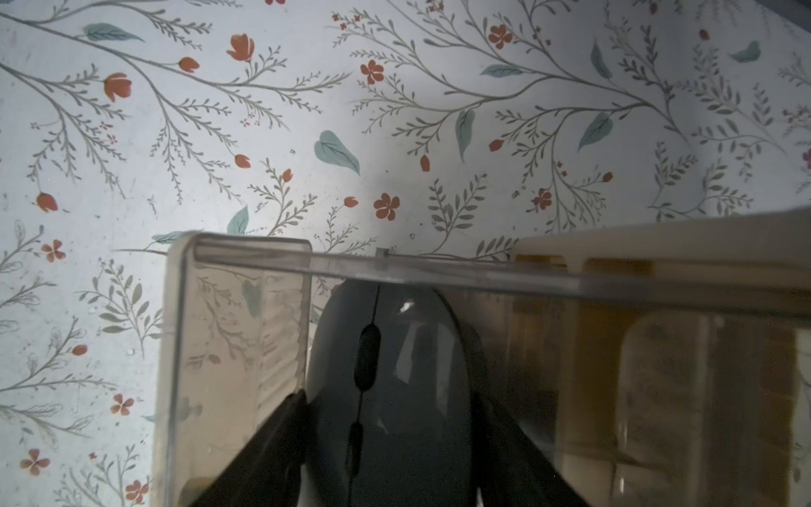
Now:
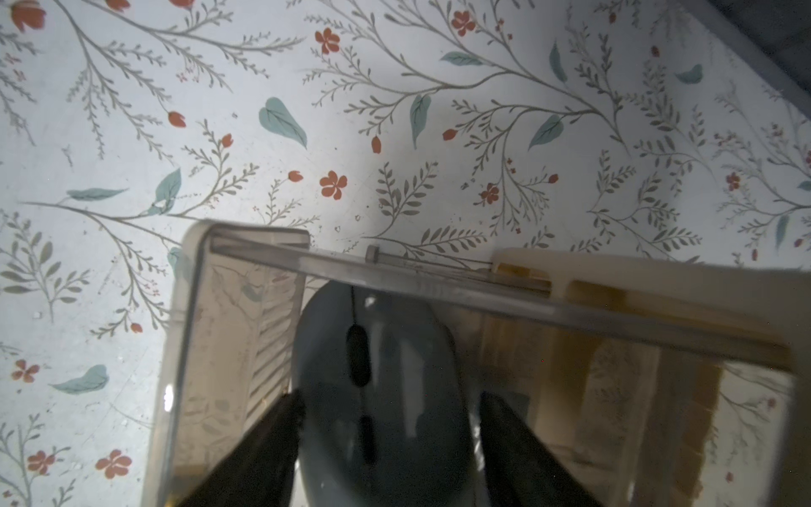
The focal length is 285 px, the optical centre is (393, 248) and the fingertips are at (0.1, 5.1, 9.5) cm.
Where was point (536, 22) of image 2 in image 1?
[573, 24]
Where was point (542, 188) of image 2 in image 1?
[597, 188]
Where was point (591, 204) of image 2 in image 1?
[652, 199]
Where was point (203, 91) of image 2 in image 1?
[264, 133]
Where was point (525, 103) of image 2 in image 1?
[570, 105]
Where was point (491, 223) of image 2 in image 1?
[547, 229]
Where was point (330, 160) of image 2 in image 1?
[382, 183]
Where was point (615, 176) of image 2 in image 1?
[674, 167]
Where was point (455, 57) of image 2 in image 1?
[495, 70]
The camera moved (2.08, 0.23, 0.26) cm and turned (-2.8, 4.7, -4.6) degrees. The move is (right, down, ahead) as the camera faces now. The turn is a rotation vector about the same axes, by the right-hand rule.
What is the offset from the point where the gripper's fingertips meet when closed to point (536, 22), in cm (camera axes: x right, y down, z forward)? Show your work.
Same point in image 1: (573, 24)
Lens distortion: small
Without the rotation = (573, 24) rotated by (2.8, -4.7, 4.6) degrees = (565, 27)
Parallax in x = 565 - 536 = 29 px
Pixels from centre = 565 - 393 = 172 px
Depth = (focal length * move right - pixels from centre * move ahead) / parallax = (285 * 2.08 - 172 * 0.26) / 29 = (592.8 - 44.72) / 29 = 548.08 / 29 = 18.9 cm
Right of the camera ≈ 9.5 cm
Down from the camera ≈ -14.0 cm
From the fingertips = (right, down, depth) - fingertips = (9.5, -14.0, 18.9) - (0.1, 5.1, 9.5) = (9.4, -19.1, 9.4) cm
Would closing now pinch that exact spot? no
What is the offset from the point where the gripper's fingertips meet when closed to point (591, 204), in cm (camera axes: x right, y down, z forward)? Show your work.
Same point in image 1: (652, 199)
Lens distortion: small
Without the rotation = (652, 199) rotated by (2.8, -4.7, 4.6) degrees = (617, 207)
Parallax in x = 617 - 591 = 26 px
Pixels from centre = 617 - 393 = 224 px
Depth = (focal length * move right - pixels from centre * move ahead) / parallax = (285 * 2.08 - 224 * 0.26) / 26 = (592.8 - 58.24) / 26 = 534.56 / 26 = 20.6 cm
Right of the camera ≈ 14.4 cm
Down from the camera ≈ -3.0 cm
From the fingertips = (right, down, depth) - fingertips = (14.4, -3.0, 20.6) - (0.1, 5.1, 9.5) = (14.3, -8.1, 11.1) cm
Would closing now pinch that exact spot? no
